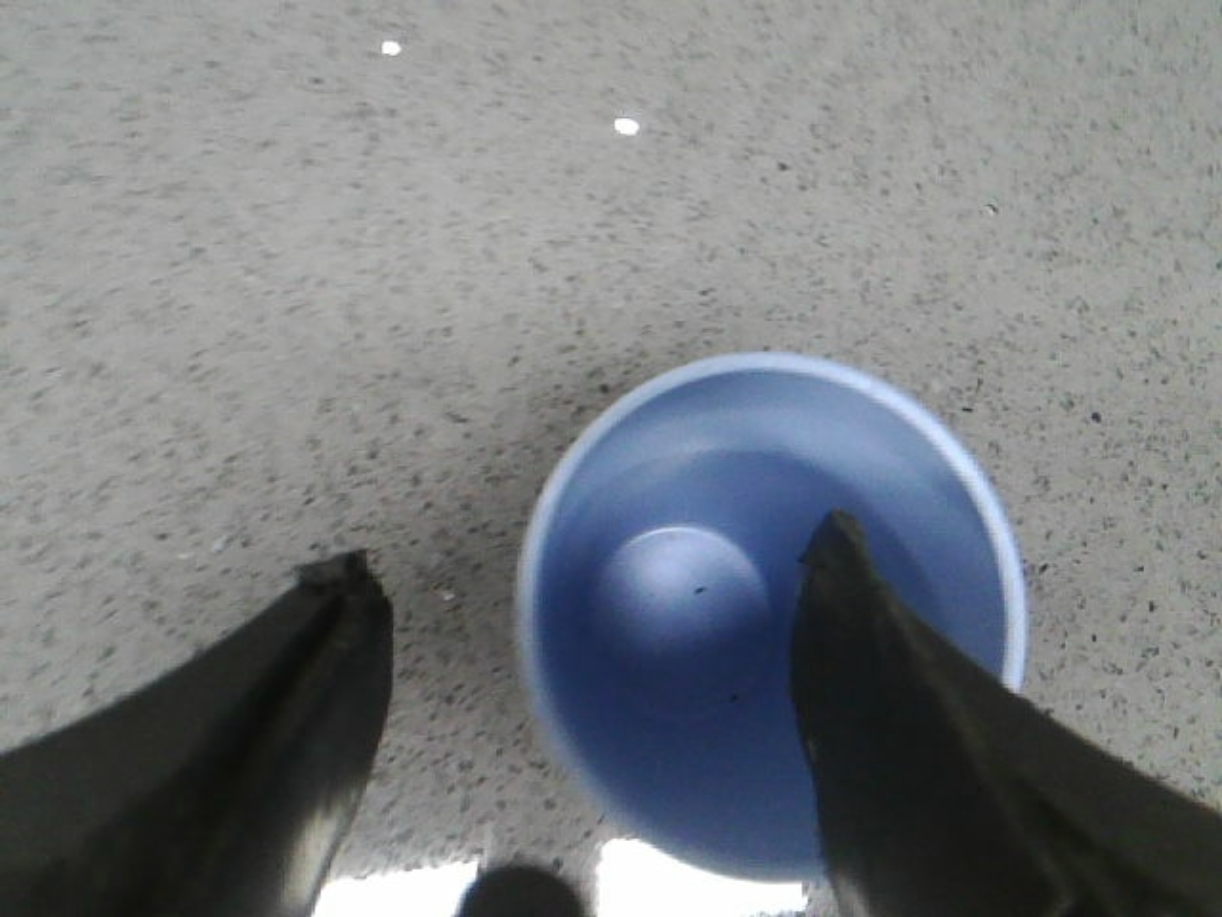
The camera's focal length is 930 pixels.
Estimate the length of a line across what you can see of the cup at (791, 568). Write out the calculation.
Actual size ≈ 7.9 cm
Edge pixels: (576, 772), (942, 426)
Apparent size = sqrt((942 - 576)^2 + (772 - 426)^2) = 504 px
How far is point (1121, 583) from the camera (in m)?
0.255
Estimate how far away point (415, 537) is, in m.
0.247
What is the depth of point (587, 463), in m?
0.151
